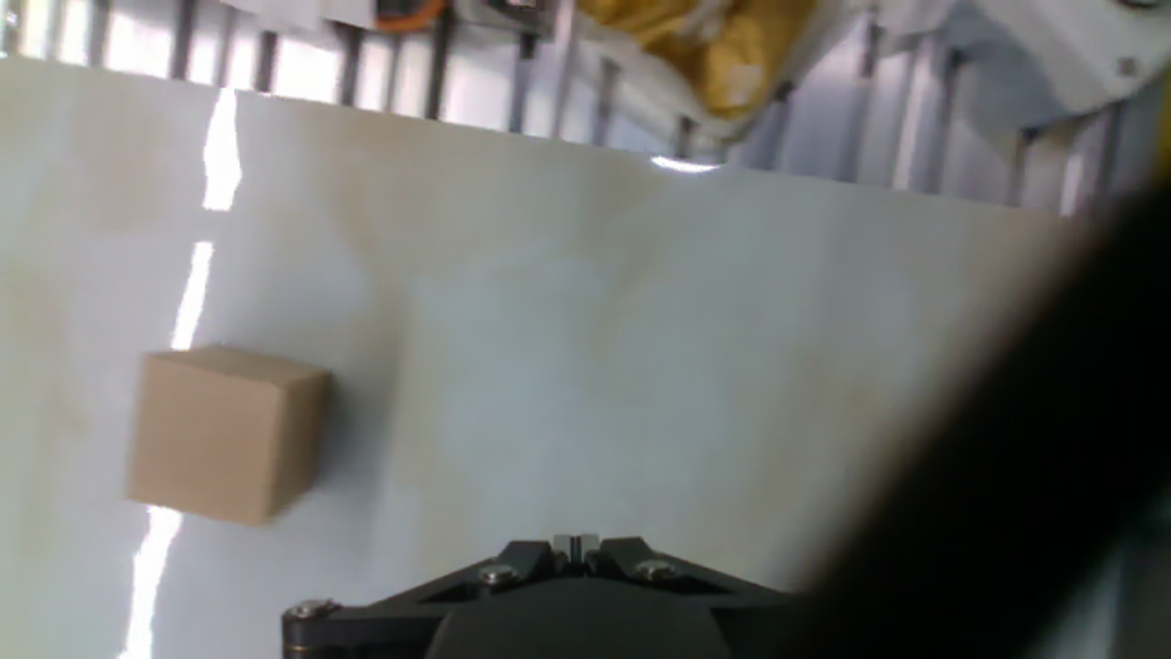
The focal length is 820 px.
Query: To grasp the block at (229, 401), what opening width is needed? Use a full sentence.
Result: The estimated width of the block at (229, 401) is 3.0 in.
